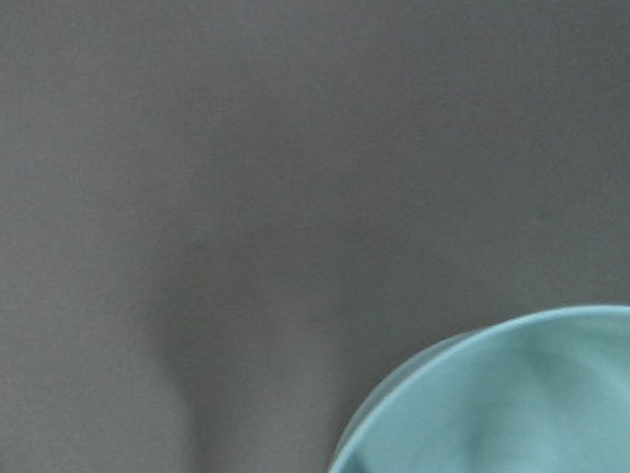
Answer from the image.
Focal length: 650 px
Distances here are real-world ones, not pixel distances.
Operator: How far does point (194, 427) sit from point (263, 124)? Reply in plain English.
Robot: Point (263, 124) and point (194, 427) are 8.1 centimeters apart.
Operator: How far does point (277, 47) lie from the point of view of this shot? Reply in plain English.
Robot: The camera sees point (277, 47) at a depth of 17.0 centimeters.
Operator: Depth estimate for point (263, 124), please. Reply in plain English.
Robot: From the lens, point (263, 124) is about 17.0 centimeters away.
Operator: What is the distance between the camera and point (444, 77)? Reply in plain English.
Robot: Seen from the camera, point (444, 77) lies at a depth of 17.4 centimeters.
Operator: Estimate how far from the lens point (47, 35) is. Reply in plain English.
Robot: Point (47, 35) sits 16.4 centimeters from the camera.
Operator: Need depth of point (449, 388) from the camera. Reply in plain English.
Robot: In camera coordinates, point (449, 388) has a depth of 17.2 centimeters.
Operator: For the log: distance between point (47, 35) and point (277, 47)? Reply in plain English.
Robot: Straight-line distance, point (47, 35) to point (277, 47): 5.9 centimeters.
